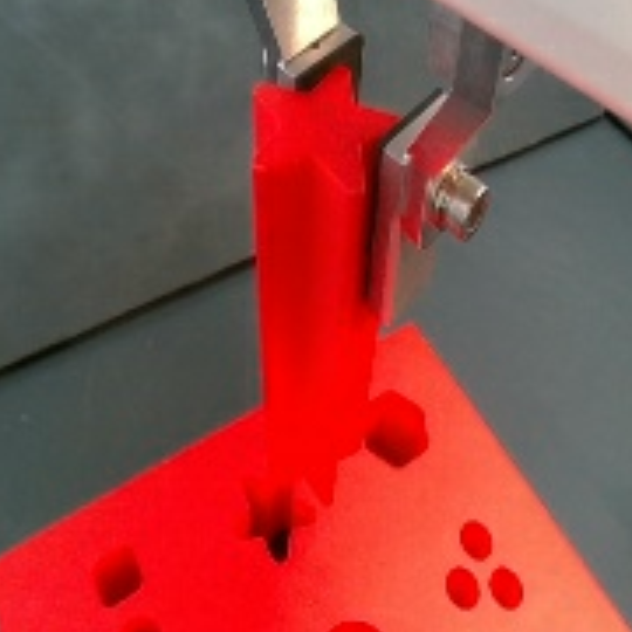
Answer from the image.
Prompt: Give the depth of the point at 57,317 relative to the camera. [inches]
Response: About 14 inches.

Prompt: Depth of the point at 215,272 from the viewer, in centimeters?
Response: About 39 centimeters.

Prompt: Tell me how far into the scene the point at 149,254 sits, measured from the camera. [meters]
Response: About 0.37 meters.

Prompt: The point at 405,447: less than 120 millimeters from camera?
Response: No.

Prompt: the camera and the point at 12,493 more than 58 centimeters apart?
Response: No.

